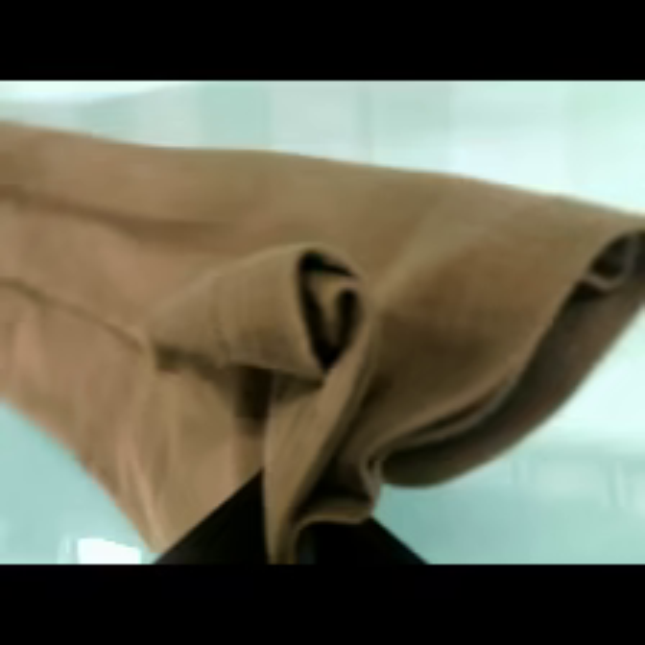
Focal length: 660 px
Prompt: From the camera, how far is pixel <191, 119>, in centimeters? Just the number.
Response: 30

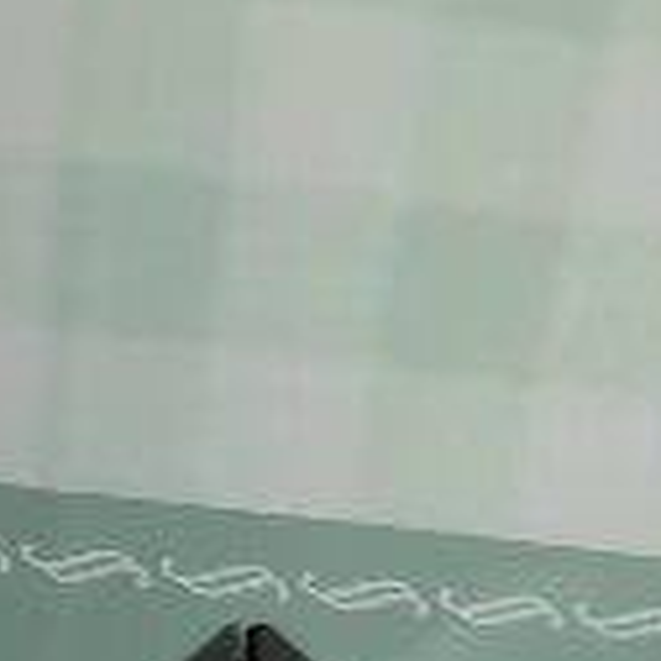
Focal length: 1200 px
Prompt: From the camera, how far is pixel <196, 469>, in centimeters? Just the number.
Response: 30

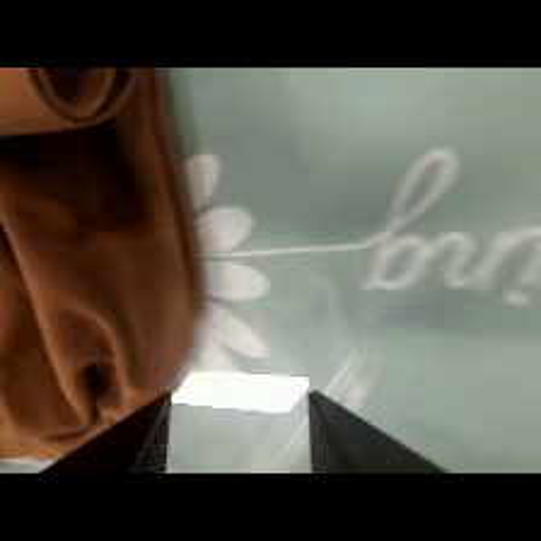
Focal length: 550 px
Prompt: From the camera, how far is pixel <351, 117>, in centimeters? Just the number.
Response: 15

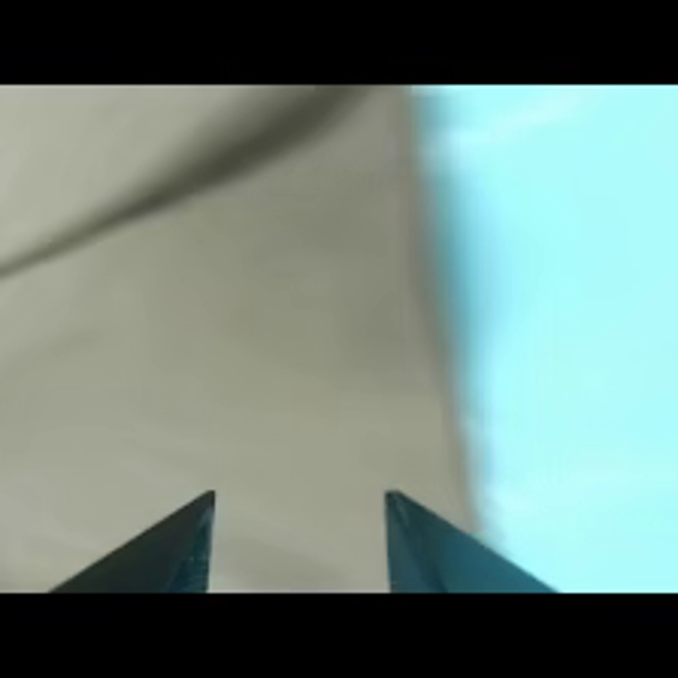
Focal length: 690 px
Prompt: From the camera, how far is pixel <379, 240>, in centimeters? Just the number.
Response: 24

